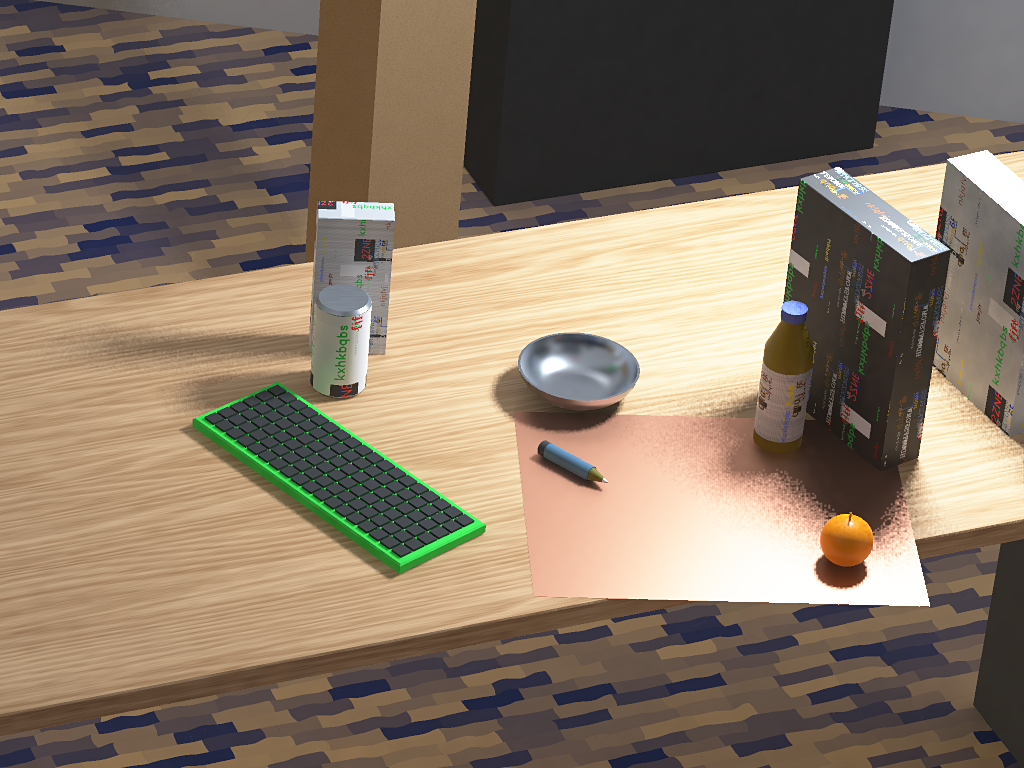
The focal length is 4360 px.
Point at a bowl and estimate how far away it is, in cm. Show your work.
Location: (578, 370)
Opposite edges: (518, 366), (638, 376)
Apparent size = sqrt((638 - 518)^2 + (376 - 366)^2) = 120 px
Real size ≈ 14.2 cm
Depth = focal length * real size / apparent size = 4360 * 14.2 / 120 = 515.9 cm
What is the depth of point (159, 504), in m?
4.90
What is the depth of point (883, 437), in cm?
503.5
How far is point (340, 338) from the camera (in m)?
5.05
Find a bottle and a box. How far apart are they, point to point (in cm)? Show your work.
Bottle: pixel (784, 382), depth ≈ 502.1 cm
Box: pixel (356, 257), depth ≈ 510.6 cm
Gap across the image ≈ 51.8 cm
Depth gap = 510.6 - 502.1 = 8.5 cm
Straight-line distance = sqrt(gap across the image^2 + depth gap^2) = sqrt(51.8^2 + 8.5^2) = 52.5 cm
